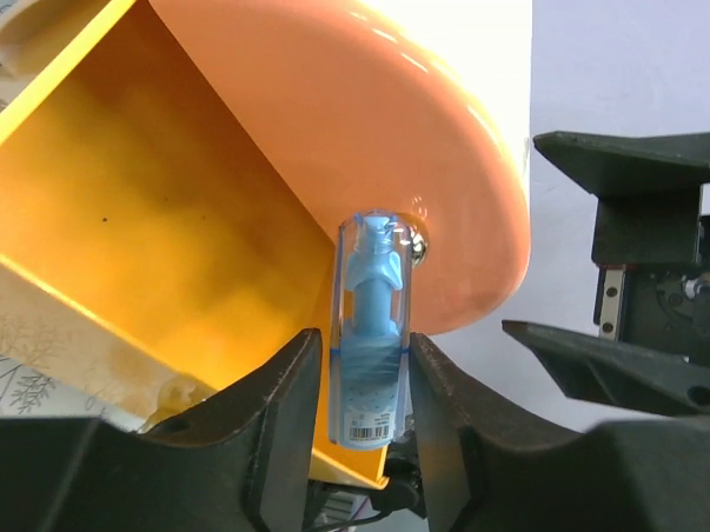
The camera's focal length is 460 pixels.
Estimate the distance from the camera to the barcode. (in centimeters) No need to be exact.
About 14 cm.
